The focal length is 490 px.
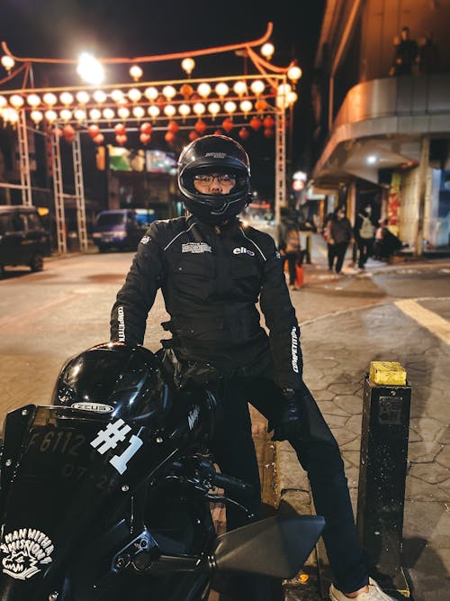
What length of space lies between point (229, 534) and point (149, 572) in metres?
0.25

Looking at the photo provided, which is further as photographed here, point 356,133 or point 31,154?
point 31,154

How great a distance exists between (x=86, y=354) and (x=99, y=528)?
531 millimetres

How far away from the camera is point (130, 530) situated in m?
1.36

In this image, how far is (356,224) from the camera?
14312mm

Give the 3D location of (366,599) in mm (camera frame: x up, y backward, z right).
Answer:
(-1309, -2133, 621)

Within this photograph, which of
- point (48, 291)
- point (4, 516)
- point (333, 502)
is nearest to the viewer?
point (4, 516)

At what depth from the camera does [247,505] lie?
7.25ft

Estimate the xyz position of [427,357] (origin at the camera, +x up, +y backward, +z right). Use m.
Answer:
(-0.68, -5.86, 2.44)

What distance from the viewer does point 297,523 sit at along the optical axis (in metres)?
1.34

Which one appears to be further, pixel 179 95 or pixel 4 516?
pixel 179 95

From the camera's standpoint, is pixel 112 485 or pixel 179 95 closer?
pixel 112 485

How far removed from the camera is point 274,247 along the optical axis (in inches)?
95.2

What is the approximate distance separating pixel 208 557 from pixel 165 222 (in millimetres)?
1637

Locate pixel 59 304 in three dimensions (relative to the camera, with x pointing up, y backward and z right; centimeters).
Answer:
(-8, -1022, -347)

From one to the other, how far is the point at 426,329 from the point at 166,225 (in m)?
5.76

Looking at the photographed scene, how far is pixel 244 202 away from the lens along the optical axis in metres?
2.51

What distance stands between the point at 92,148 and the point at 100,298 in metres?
29.5

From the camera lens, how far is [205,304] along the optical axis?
91.0 inches

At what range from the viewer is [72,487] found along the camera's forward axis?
128 centimetres

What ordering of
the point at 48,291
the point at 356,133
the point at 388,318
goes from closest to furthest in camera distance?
1. the point at 388,318
2. the point at 48,291
3. the point at 356,133

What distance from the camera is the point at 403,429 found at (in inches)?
86.4

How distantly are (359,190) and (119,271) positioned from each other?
51.9ft
